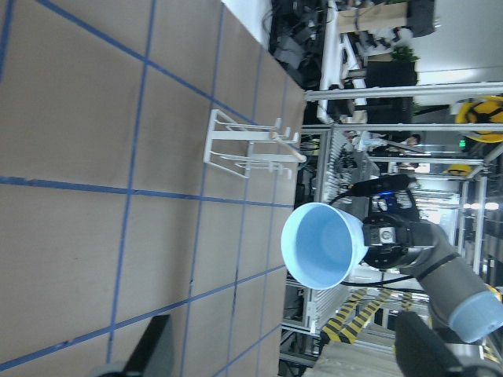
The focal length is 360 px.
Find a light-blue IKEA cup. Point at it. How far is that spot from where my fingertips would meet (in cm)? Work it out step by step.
Where the fingertips would meet: at (281, 320), depth ~ 16.0 cm
Light-blue IKEA cup: at (322, 237), depth ~ 42.3 cm
Forward = object depth - fingertip depth = 42.3 - 16.0 = 26.3 cm
Right of the fingertips ~ 6.8 cm
Down from the fingertips ~ -0.2 cm
Total distance = sqrt(forward**2 + right**2 + down**2) = sqrt(26.3**2 + 6.8**2 + (-0.2)**2) = 27.2 cm
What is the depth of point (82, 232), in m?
0.566
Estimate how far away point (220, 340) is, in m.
1.015
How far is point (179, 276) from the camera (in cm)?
81.7
